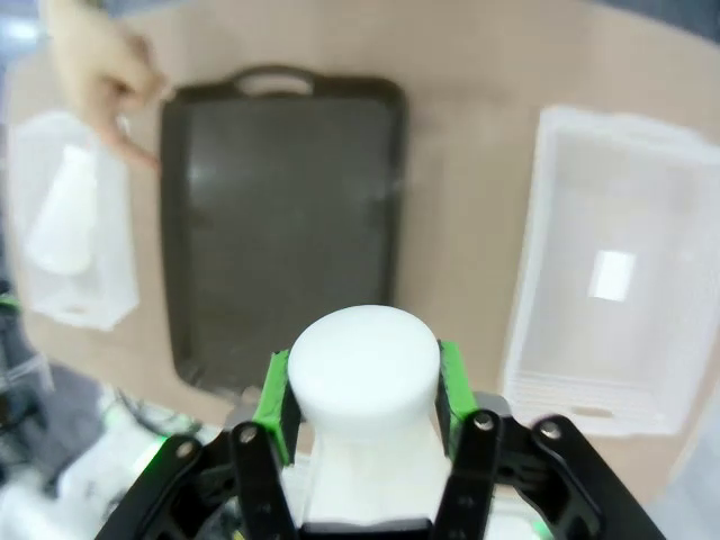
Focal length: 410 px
point (626, 136) further from lens than the tray located at (282, 215)
Nope.
Point (579, 96) closer than point (62, 240)?
Yep.
Give me the direct distance from point (653, 478) to the tray located at (282, 215). Reply in plain English.
Roughly 0.616m in a straight line.
is point (623, 162) nearer to camera compared to point (653, 478)
Yep.
From where the camera sits, does point (160, 474) lie nearer than point (569, 352)?
Yep.
Could you work out the distance between point (626, 136) and point (62, 240)? Reply in plain English.
I get 0.661m.
